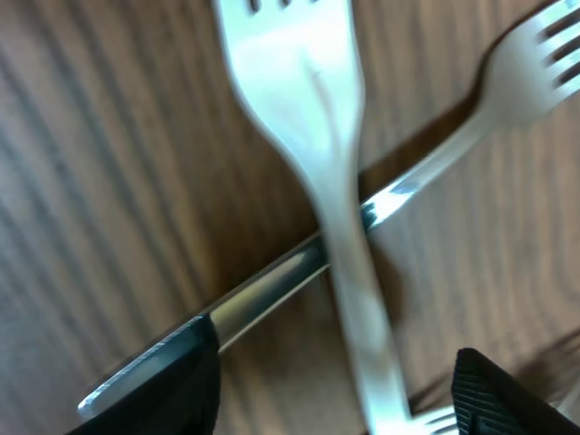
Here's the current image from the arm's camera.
[request] Where does the fork at (290, 40) lie vertically with respect to the gripper's line of approach, according to the wrist camera? Use a full sentence.
[reply] Relative to where the jaws point in the wrist view, the fork at (290, 40) is 2.7 inches up.
[request] how far in front of the tool tip is the fork at (290, 40), along the approach
Use a full sentence.
[reply] The axial distance from the jaws to the fork at (290, 40) is 0.7 inches.
[request] Find the left/right offset of the fork at (290, 40) relative to the tips of the gripper. Use a full sentence.
[reply] Lining my fingers up with the fork at (290, 40) takes a sideways move of 0.4 inches to the left.
